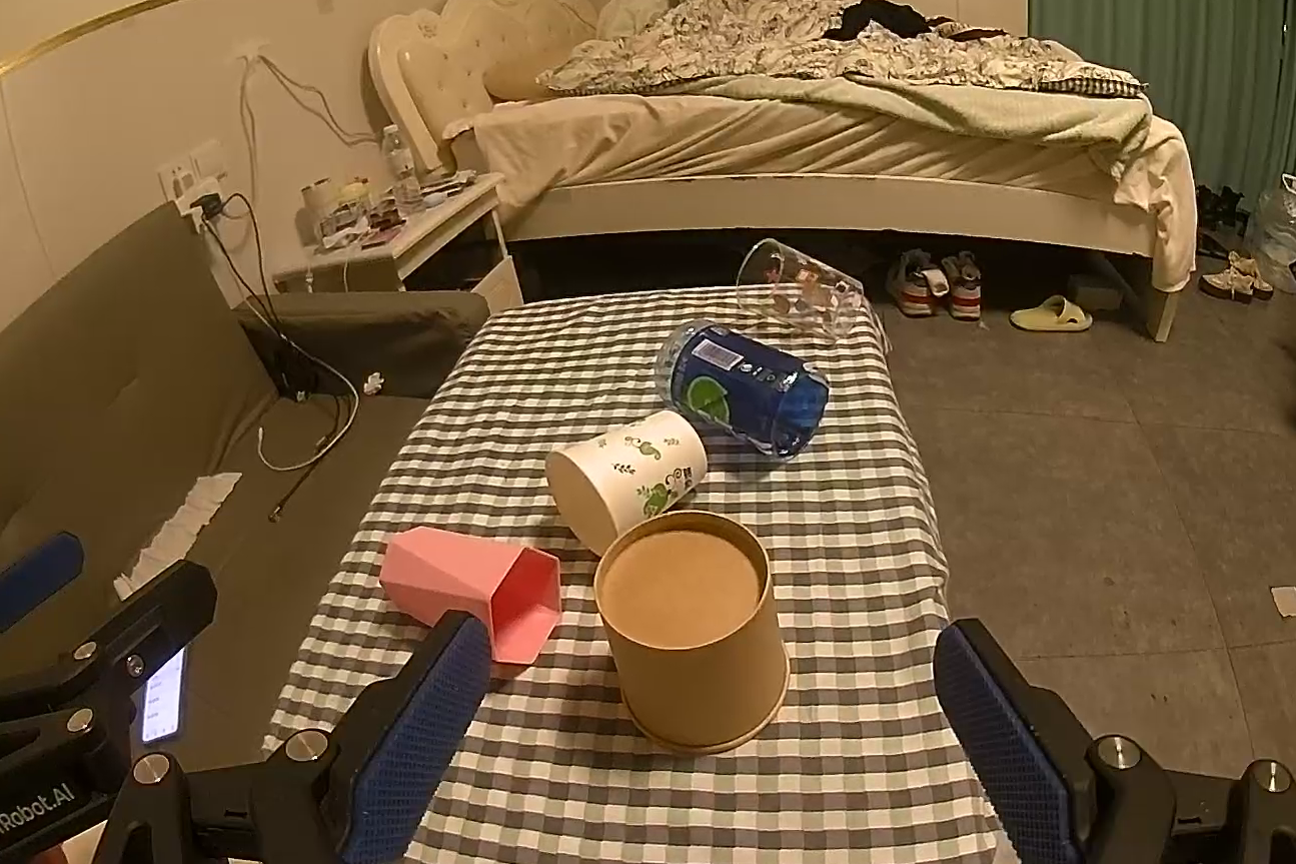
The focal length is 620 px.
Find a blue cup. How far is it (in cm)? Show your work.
Location: (746, 385)
Opposite edges: (659, 353), (818, 428)
Size in pixels = sqrt((818 - 659)**2 + (428 - 353)**2) = 176 px
Physical size ~ 12.2 cm
Distance from the camera = focal length * physical size / size in pixels = 620 * 12.2 / 176 = 43.0 cm
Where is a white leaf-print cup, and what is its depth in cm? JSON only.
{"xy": [630, 476], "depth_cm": 34.4}
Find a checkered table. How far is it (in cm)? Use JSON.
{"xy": [696, 791], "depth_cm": 25.5}
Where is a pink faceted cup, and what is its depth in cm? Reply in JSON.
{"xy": [475, 591], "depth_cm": 28.3}
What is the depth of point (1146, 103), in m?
1.04
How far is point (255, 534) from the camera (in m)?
0.69
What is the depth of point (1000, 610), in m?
0.88
